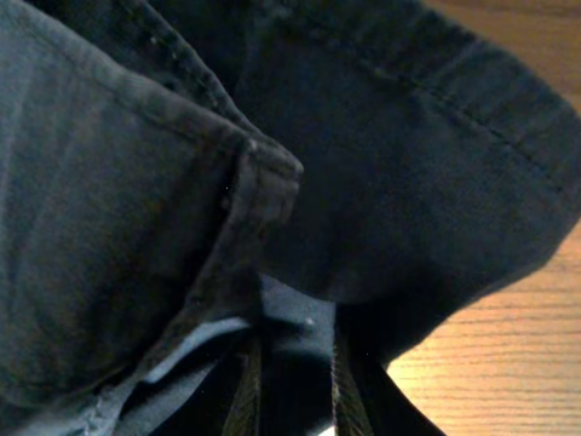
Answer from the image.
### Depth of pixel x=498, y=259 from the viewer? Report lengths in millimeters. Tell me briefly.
In camera coordinates, pixel x=498, y=259 has a depth of 100 millimeters.

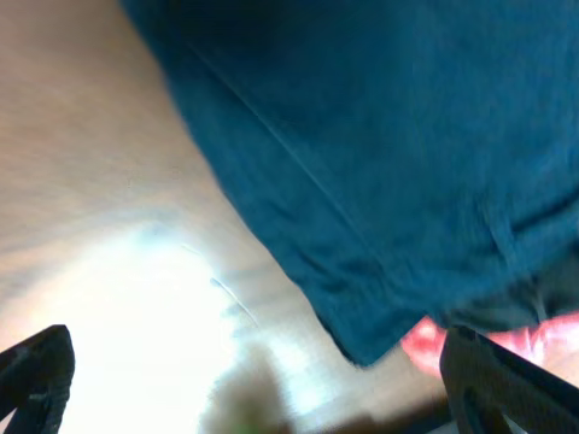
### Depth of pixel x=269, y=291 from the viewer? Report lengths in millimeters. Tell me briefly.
In camera coordinates, pixel x=269, y=291 has a depth of 254 millimeters.

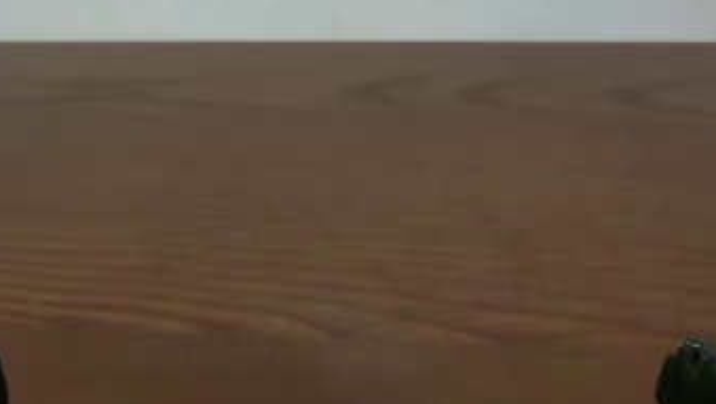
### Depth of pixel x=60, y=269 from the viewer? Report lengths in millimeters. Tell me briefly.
In camera coordinates, pixel x=60, y=269 has a depth of 372 millimeters.

